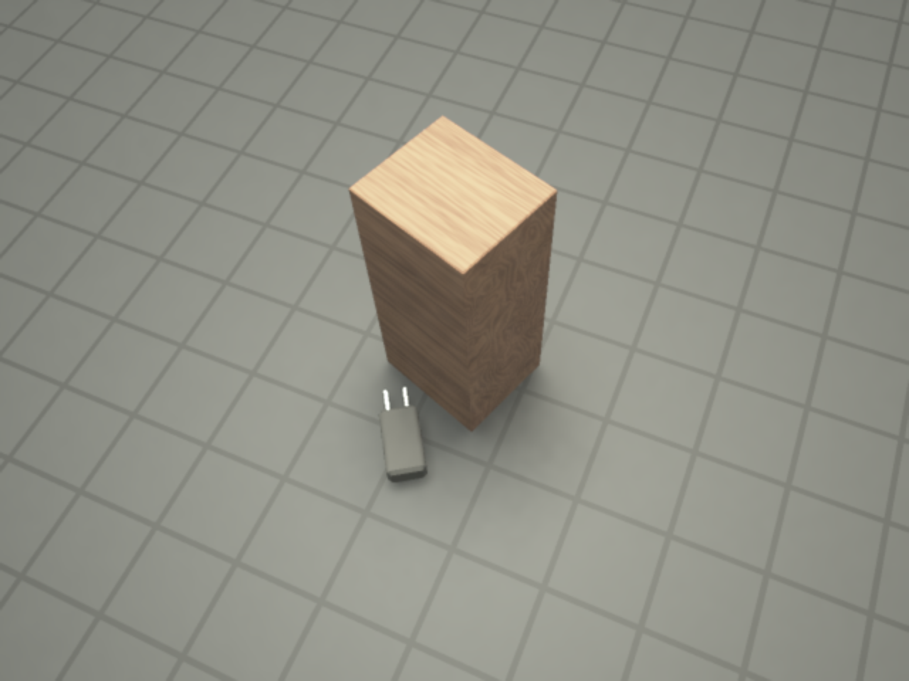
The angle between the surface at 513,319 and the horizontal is 90 deg.
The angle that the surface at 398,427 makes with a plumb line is 90 deg.
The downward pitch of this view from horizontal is 59 deg.
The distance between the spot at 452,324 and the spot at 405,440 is 4.5 in.
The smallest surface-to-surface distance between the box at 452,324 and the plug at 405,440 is 0.4 in.
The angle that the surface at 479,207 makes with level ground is 0 deg.
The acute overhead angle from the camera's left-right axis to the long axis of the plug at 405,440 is 81 deg.
